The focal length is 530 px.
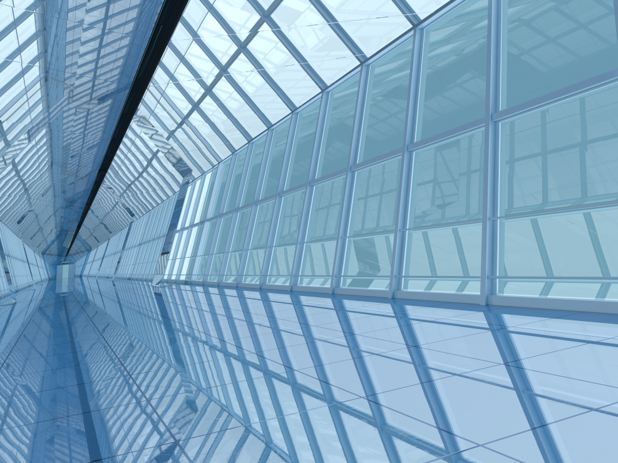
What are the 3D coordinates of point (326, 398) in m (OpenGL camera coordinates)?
(0.10, -0.89, -3.39)

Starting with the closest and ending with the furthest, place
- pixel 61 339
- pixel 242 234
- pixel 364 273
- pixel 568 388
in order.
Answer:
pixel 568 388, pixel 61 339, pixel 242 234, pixel 364 273

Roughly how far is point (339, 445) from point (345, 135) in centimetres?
3715

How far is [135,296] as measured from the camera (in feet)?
53.2

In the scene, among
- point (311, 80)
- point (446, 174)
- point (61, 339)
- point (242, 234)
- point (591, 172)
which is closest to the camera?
point (61, 339)

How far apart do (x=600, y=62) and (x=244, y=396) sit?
193 feet

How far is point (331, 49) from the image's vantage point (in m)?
9.10

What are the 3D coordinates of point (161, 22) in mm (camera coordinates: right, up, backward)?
(-1873, 2538, -6245)

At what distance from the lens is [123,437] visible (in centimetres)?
308

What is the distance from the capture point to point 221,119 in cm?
1282

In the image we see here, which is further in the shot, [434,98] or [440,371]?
[434,98]

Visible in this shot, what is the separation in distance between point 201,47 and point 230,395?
505cm

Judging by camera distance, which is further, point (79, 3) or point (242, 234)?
point (242, 234)

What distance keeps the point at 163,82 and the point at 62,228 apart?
1308 inches

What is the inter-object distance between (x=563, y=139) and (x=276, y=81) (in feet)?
156

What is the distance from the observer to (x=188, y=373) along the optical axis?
4486 mm

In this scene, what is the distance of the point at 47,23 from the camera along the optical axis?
20.5 feet

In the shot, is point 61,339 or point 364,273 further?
point 364,273

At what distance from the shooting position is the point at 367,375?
3.82 meters

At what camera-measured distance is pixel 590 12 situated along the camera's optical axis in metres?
50.9

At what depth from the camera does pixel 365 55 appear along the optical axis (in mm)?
10264

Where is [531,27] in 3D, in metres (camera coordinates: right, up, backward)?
(22.61, 19.89, -50.30)

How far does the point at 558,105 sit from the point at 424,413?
54.8 metres
